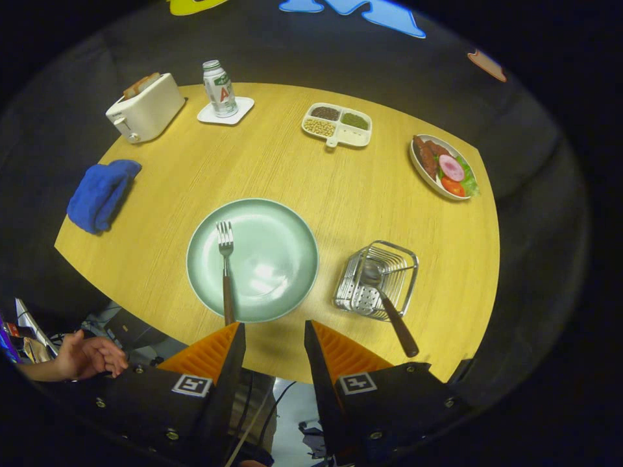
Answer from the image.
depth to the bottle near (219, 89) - 0.336m
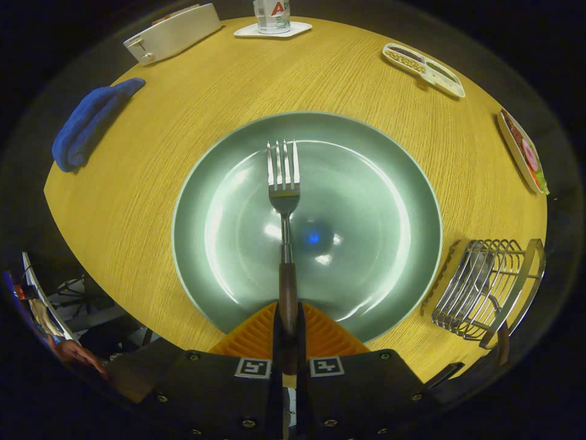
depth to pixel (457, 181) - 0.164m
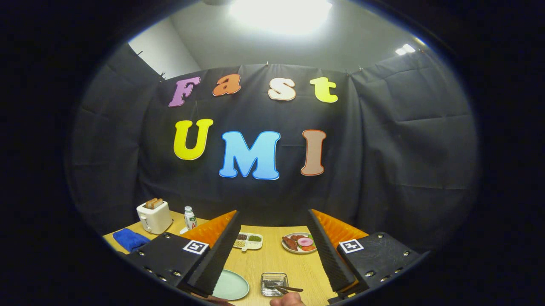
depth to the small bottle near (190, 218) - 0.520m
